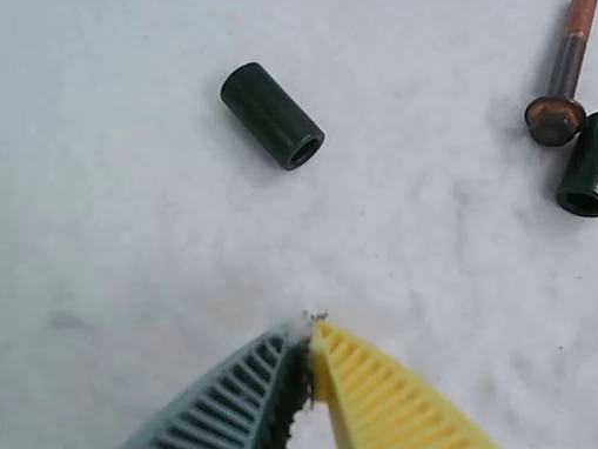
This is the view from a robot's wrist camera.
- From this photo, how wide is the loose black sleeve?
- Width-wise, the loose black sleeve comes in at 1.8 centimeters.
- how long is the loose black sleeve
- Measured end to end, the loose black sleeve is approximately 3.8 centimeters.
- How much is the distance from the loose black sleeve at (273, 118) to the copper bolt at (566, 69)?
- Measured point to point, the loose black sleeve and the copper bolt are 11.2 centimeters apart.
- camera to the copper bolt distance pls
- Along the camera's viewing axis, the copper bolt is 19.9 centimeters out.
